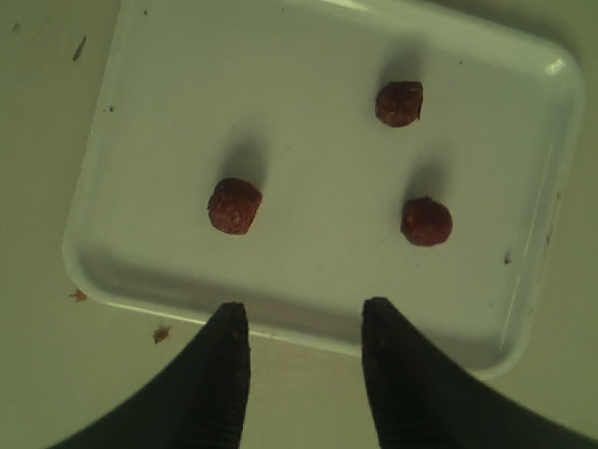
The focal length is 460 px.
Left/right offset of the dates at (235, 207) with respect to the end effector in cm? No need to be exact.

3 left

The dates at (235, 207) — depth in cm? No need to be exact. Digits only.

23

